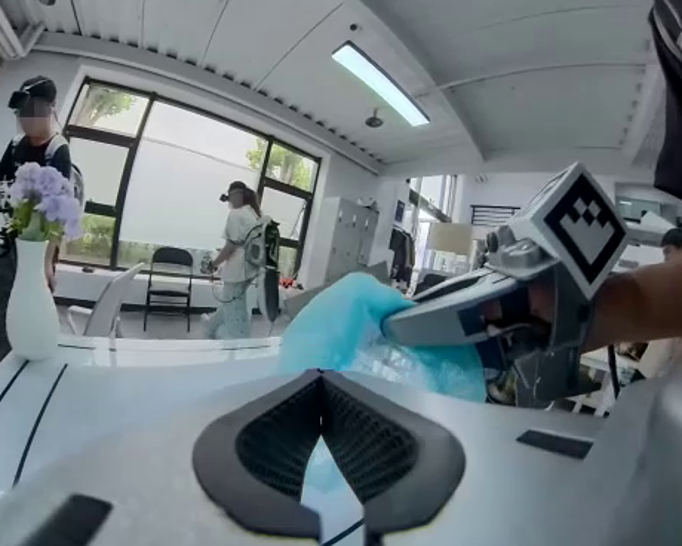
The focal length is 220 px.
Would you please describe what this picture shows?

A gripper is in front of a white table with a vase of purple flowers and a crumpled blue plastic item held by another gripping device, while people wearing headgear and backpacks stand in a bright room with large windows.

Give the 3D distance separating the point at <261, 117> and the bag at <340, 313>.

About 10.7 ft.

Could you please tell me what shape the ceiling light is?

The ceiling light is a long, narrow rectangle.

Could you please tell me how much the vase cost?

The photo can't show that.

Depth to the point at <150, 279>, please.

About 6.2 ft.

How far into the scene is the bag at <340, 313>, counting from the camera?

About 0.6 ft.

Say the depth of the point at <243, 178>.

About 9.3 ft.

